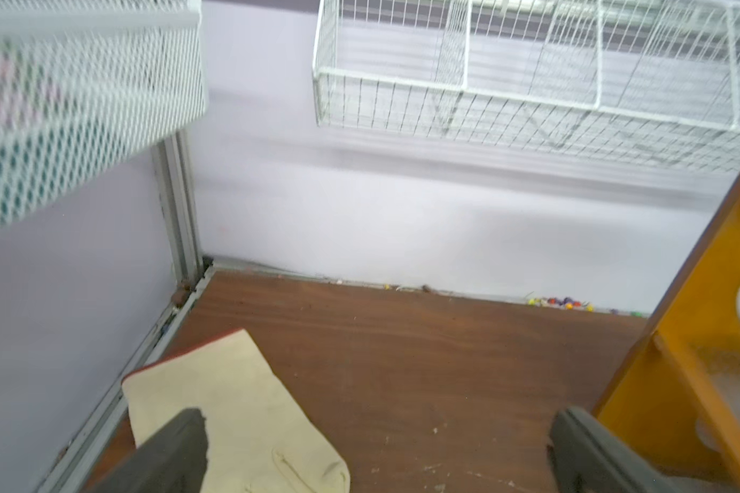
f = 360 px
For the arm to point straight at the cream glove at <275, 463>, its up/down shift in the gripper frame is 23.5 centimeters down.
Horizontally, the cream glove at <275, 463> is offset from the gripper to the left.
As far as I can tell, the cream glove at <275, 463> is 31.9 centimeters from the camera.
